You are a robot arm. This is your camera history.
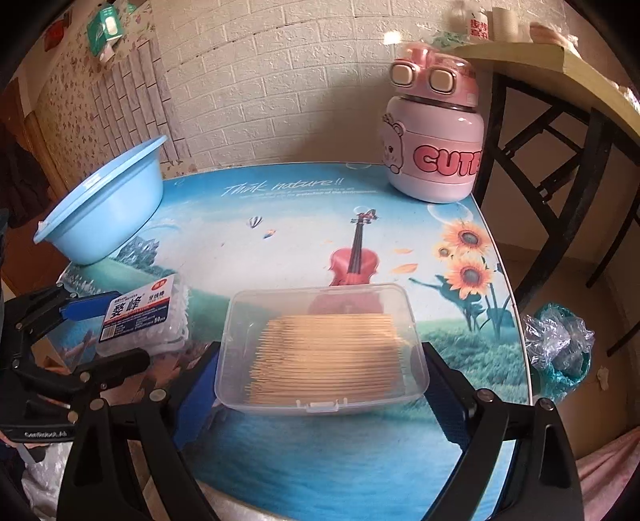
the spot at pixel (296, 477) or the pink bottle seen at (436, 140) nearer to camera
spot at pixel (296, 477)
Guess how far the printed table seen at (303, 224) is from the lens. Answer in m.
0.217
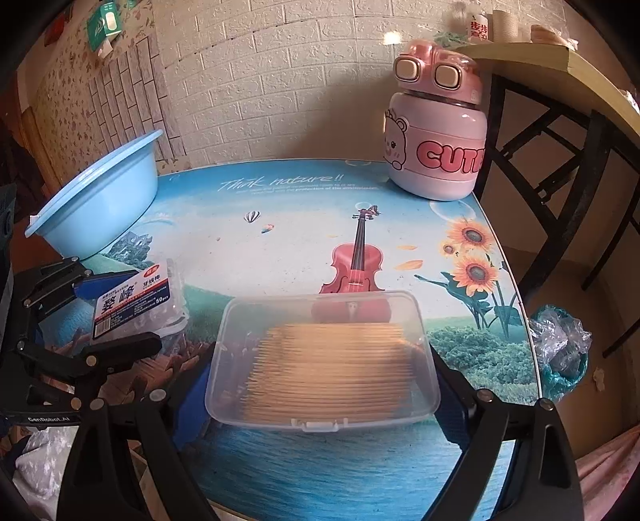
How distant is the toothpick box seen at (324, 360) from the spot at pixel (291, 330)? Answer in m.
0.022
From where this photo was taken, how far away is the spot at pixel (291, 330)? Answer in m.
0.108
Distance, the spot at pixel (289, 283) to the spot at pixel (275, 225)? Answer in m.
0.068
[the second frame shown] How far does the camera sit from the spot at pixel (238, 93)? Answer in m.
0.598
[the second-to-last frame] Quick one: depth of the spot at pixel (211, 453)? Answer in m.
0.094
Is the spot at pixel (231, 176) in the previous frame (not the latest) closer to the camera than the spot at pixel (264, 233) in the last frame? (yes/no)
No
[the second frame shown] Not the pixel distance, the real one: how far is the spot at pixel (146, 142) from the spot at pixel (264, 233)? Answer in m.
0.194
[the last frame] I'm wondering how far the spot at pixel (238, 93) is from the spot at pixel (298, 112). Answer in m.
0.217
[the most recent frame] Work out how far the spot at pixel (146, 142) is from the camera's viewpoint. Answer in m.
0.197
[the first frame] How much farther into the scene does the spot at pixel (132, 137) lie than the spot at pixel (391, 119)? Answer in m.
0.565
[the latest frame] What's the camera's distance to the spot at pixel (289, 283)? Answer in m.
0.159
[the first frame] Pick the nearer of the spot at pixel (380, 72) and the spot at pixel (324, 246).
spot at pixel (324, 246)
